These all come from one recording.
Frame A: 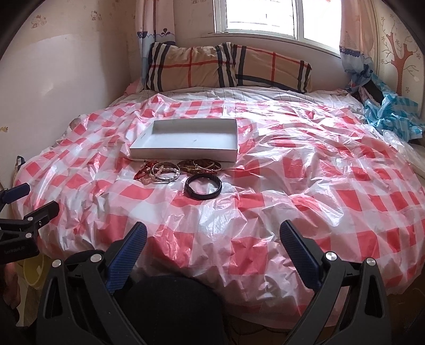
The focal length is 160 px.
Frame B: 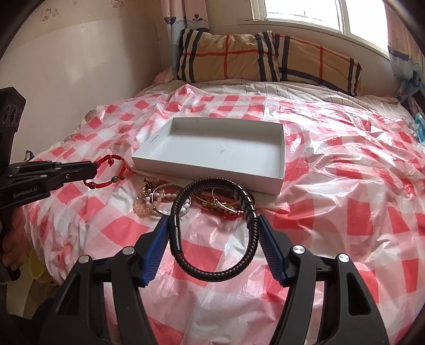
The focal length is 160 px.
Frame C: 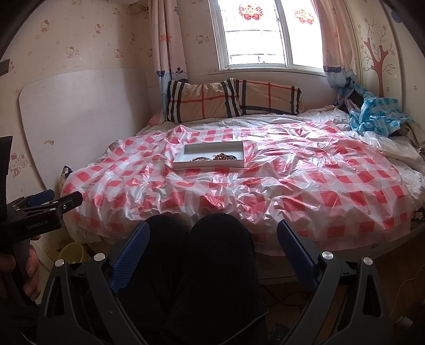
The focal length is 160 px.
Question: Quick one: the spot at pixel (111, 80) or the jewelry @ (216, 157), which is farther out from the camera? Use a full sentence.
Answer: Of the jewelry @ (216, 157) and the spot at pixel (111, 80), the one farther from the camera is the spot at pixel (111, 80).

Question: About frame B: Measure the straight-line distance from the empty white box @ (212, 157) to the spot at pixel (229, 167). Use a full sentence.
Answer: Between the empty white box @ (212, 157) and the spot at pixel (229, 167), the distance is 48 millimeters.

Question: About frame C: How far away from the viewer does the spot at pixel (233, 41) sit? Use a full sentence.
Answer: The camera is separated from the spot at pixel (233, 41) by 1251 millimeters.

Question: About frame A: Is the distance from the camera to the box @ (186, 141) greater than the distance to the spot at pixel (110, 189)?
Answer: yes

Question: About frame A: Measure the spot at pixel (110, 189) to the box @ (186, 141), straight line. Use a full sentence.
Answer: Between the spot at pixel (110, 189) and the box @ (186, 141), the distance is 258 millimeters.

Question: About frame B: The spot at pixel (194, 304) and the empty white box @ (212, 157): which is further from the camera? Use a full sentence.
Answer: Out of the spot at pixel (194, 304) and the empty white box @ (212, 157), the one further from the camera is the empty white box @ (212, 157).

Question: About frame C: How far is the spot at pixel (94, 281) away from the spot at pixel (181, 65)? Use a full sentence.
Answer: A straight line from the spot at pixel (94, 281) to the spot at pixel (181, 65) would be 1616 millimeters long.

